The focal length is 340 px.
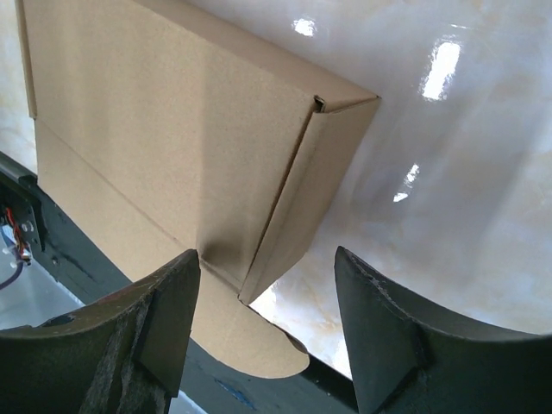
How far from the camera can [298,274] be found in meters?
0.19

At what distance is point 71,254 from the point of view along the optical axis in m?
0.36

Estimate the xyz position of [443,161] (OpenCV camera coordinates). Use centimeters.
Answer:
(6.5, -1.9, 13.0)

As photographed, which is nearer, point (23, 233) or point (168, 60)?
point (168, 60)

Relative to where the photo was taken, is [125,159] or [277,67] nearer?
[277,67]

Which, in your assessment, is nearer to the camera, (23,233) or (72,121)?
(72,121)

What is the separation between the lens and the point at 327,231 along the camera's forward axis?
171 mm

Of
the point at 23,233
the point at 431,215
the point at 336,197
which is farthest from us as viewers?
the point at 23,233

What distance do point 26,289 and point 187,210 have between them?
1.707ft

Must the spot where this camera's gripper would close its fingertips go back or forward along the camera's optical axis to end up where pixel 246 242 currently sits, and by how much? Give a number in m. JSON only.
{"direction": "back", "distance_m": 0.022}

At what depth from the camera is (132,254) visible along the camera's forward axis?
18.3 centimetres

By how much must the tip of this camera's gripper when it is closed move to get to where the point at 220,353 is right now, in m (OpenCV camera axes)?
(-0.024, 0.050, 0.016)

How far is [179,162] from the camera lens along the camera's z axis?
0.14m

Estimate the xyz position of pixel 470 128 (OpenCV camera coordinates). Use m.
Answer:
(0.070, -0.030, 0.121)

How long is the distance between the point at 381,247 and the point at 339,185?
0.04m

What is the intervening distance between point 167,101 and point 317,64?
0.07 m

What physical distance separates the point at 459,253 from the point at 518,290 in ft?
0.08

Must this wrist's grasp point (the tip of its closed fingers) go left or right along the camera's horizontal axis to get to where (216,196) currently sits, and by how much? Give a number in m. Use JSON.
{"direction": "left", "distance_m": 0.019}

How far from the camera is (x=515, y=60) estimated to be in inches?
4.24

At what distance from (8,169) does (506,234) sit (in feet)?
1.58

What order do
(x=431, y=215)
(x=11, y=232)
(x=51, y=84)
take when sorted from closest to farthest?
(x=431, y=215) < (x=51, y=84) < (x=11, y=232)

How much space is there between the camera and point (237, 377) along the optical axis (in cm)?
25.6

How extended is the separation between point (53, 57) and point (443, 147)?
0.19 metres

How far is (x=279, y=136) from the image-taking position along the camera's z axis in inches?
4.10

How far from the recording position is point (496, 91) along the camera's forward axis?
11.3 centimetres

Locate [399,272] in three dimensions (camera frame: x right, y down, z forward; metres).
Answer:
(0.057, 0.029, 0.156)

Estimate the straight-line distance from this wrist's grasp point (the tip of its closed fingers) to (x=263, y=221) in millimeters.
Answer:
34
